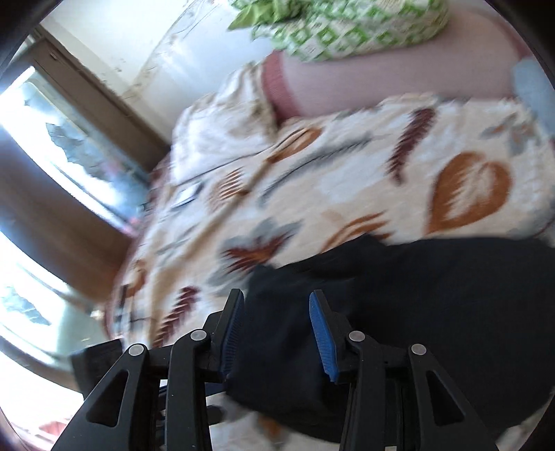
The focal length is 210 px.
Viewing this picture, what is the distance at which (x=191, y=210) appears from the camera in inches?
21.22

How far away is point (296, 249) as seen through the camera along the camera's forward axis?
27.8cm

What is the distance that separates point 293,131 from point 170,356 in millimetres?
516

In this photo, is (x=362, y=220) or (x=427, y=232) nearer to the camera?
(x=427, y=232)

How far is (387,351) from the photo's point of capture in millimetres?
66

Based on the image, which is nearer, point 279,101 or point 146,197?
point 279,101

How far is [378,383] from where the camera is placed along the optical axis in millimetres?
49

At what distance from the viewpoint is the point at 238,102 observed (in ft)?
1.670

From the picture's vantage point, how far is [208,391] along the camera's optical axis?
0.189 m

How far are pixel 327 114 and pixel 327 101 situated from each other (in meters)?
0.038

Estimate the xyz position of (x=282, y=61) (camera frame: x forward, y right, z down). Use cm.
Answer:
(41.1, 2.1, -46.0)

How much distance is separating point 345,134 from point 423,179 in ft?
0.651

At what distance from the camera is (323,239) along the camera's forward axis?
0.264m

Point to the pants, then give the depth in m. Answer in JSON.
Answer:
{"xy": [433, 295], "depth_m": 0.143}

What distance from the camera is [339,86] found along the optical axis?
0.379 m

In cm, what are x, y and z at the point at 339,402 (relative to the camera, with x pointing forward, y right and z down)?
(13.4, 5.4, 13.7)

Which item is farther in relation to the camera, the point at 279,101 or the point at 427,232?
the point at 279,101

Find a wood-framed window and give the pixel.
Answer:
(69, 149)

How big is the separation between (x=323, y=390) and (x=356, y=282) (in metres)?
0.102
